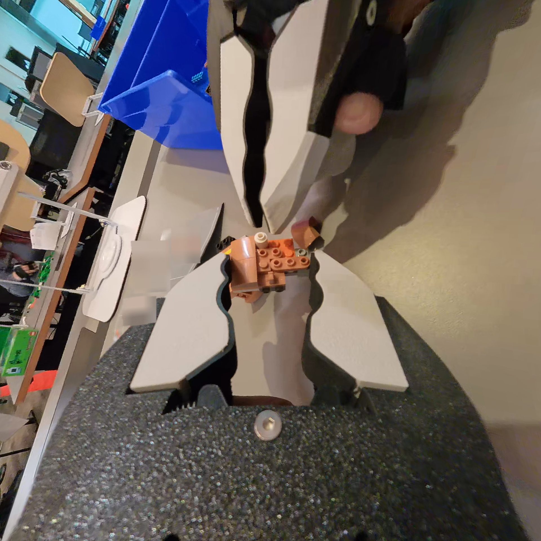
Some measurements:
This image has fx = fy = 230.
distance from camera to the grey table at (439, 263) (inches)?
4.8 in.
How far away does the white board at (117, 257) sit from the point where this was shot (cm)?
39.7 cm.
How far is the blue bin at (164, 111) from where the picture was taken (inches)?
9.2 in.
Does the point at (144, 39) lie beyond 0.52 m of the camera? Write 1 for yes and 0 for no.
0
